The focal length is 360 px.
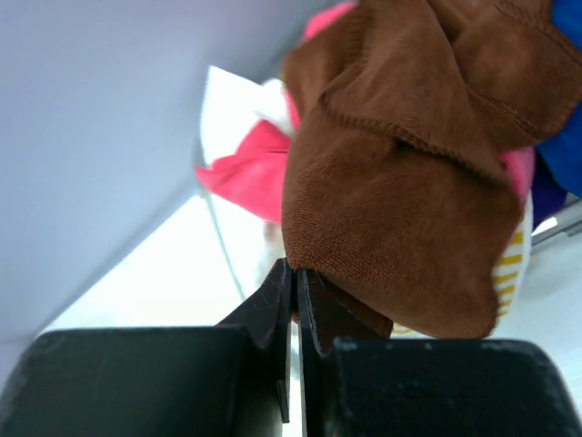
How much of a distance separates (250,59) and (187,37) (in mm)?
81

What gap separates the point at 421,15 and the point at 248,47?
0.261 meters

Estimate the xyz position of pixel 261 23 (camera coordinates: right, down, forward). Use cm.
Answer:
(-4.1, -22.2, 39.3)

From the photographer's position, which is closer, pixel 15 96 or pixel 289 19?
pixel 15 96

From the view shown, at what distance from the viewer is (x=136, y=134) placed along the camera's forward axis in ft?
1.502

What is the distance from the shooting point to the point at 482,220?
0.587 feet

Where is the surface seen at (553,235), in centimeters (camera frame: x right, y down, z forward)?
(22.8, 1.0, 31.5)

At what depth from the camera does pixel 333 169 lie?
150mm

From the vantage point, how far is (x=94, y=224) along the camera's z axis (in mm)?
586

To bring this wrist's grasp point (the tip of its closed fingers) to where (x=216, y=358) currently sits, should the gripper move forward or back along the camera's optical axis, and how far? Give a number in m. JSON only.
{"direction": "back", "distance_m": 0.117}

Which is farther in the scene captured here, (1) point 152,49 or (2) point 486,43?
(1) point 152,49

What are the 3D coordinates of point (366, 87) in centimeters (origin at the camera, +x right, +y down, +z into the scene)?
(3.4, -6.8, 17.7)

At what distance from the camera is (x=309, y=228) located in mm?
135

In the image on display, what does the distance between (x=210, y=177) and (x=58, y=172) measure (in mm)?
242

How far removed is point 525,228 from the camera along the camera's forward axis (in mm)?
250

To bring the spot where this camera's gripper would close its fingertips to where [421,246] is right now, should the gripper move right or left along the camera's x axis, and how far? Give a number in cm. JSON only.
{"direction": "right", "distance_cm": 5.4}

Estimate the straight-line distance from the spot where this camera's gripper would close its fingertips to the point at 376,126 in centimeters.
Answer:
7.2

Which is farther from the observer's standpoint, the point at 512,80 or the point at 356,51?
the point at 356,51

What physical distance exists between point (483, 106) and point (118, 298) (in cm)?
70.4

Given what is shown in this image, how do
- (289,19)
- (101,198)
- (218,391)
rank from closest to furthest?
(218,391) → (289,19) → (101,198)

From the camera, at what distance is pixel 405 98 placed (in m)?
0.168

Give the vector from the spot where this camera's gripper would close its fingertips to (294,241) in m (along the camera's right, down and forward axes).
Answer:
(0.000, -0.011, -0.016)

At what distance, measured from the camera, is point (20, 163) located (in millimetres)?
419

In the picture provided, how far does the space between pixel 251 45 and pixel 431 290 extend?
37.1 cm

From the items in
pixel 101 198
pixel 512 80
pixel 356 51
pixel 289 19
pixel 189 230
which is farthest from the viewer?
pixel 189 230

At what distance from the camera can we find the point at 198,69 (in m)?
0.411

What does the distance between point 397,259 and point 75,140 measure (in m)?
0.432
